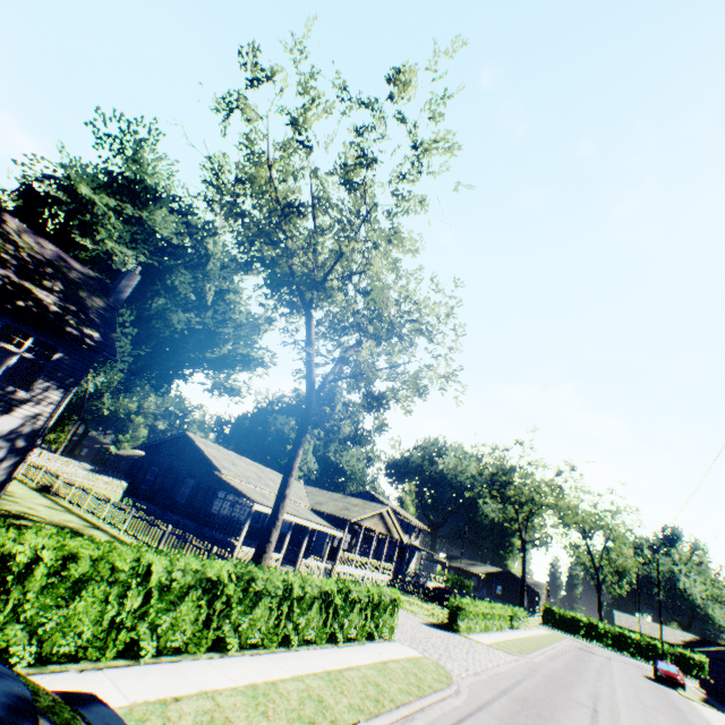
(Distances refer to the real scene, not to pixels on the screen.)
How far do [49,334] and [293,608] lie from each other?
13.2 metres

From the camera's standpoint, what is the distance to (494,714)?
10578mm

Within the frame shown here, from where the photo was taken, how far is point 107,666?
6289 millimetres

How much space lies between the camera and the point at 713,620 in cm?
7594

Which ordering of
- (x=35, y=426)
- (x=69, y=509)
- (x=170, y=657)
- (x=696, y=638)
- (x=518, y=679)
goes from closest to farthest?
1. (x=170, y=657)
2. (x=35, y=426)
3. (x=518, y=679)
4. (x=69, y=509)
5. (x=696, y=638)

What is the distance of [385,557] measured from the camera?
49531 mm

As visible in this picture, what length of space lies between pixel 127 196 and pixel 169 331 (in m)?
16.5

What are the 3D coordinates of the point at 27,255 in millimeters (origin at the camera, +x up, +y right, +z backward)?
(4547, -14219, -15398)

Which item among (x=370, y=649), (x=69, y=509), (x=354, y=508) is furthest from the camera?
(x=354, y=508)

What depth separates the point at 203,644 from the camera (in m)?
8.49

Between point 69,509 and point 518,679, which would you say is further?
point 69,509

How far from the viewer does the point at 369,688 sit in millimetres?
9133

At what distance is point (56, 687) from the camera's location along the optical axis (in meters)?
5.34

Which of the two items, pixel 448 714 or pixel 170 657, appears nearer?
pixel 170 657

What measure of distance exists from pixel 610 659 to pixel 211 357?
5830cm

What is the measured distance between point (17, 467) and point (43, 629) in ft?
33.5

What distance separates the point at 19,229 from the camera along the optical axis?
16.4m

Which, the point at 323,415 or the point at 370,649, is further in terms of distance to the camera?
the point at 323,415

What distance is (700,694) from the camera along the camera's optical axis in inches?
1260

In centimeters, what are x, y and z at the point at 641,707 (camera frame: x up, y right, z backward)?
(-1760, 1425, -1850)

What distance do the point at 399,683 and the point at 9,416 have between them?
50.6ft

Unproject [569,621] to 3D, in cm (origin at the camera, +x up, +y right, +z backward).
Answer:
(-4139, 3306, -5797)

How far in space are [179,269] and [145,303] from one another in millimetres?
7091
